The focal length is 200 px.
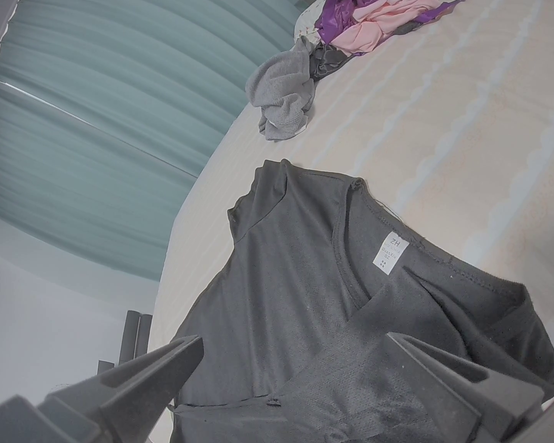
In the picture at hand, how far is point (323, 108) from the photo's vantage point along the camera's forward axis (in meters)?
0.338

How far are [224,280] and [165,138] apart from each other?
153.1 cm

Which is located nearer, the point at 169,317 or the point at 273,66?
the point at 273,66

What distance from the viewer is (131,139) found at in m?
1.340

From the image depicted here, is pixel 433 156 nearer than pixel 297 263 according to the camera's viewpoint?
Yes

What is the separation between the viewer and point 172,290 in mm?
693

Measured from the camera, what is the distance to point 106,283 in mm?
1927

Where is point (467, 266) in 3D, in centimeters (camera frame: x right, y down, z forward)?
(12.5, 2.7, 9.5)

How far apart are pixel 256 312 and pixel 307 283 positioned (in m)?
0.087

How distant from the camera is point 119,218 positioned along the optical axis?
1707 mm

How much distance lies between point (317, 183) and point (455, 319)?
0.685 feet

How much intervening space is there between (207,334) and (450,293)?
37.0cm

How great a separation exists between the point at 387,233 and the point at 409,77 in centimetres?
22.3

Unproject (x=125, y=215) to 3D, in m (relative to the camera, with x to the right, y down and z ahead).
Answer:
(-1.497, -0.083, 1.707)

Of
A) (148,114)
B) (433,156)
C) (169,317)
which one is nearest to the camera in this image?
(433,156)

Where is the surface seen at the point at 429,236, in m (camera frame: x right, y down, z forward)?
(0.116, 0.009, 0.127)

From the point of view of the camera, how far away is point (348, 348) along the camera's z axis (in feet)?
0.425

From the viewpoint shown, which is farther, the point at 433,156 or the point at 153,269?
the point at 153,269

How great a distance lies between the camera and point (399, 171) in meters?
0.170

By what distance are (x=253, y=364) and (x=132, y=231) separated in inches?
86.86

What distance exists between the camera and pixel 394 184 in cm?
17.0

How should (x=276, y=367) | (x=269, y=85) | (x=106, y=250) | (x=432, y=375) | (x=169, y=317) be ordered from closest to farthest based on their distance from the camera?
(x=432, y=375) → (x=276, y=367) → (x=269, y=85) → (x=169, y=317) → (x=106, y=250)

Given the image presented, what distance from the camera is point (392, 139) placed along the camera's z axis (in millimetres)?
191
